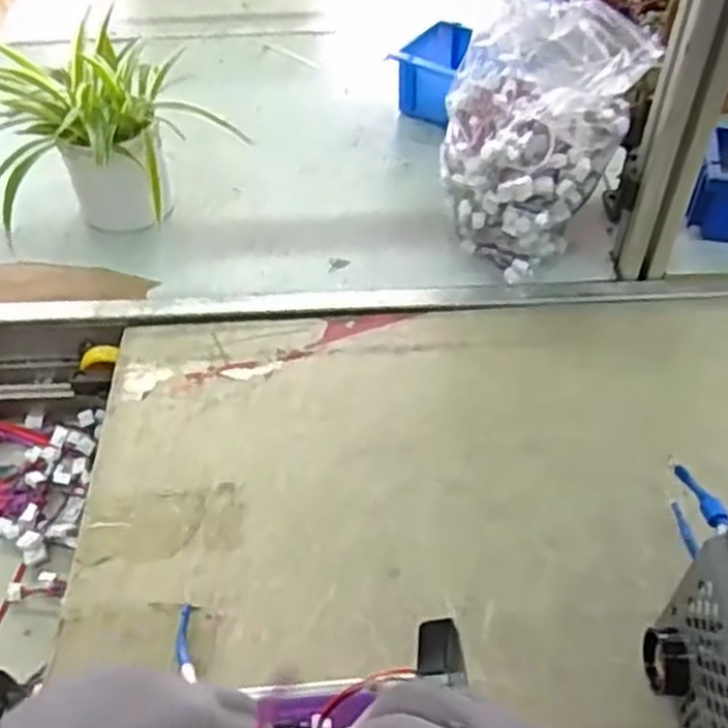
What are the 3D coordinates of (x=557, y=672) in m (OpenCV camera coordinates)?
(0.121, 0.193, 0.507)

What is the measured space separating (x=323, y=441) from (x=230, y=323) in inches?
6.18

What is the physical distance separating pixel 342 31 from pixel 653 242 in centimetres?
55.8

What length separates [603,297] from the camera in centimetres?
72.4

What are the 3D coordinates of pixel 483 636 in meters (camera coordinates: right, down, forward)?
(0.074, 0.168, 0.500)

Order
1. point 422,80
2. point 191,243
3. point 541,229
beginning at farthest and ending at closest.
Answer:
1. point 422,80
2. point 191,243
3. point 541,229

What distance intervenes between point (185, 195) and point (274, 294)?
0.17 meters

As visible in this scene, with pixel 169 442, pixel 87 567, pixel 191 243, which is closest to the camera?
pixel 87 567

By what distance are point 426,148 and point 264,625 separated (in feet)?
1.80

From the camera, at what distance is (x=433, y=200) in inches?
31.92

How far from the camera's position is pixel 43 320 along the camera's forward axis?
749 mm

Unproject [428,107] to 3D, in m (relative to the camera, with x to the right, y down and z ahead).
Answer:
(0.070, -0.278, 0.893)

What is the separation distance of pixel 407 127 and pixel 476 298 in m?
0.28

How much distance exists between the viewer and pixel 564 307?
2.319 ft

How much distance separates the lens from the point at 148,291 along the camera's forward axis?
29.56 inches

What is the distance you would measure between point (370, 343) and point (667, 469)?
0.26 m

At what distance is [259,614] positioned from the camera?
1.774 ft

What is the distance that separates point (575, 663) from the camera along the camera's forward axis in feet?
1.68

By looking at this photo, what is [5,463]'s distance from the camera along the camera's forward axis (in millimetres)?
724

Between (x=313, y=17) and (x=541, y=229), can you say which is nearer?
(x=541, y=229)

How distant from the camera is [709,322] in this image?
0.69 metres

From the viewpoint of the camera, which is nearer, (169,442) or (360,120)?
(169,442)

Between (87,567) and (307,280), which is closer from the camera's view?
(87,567)
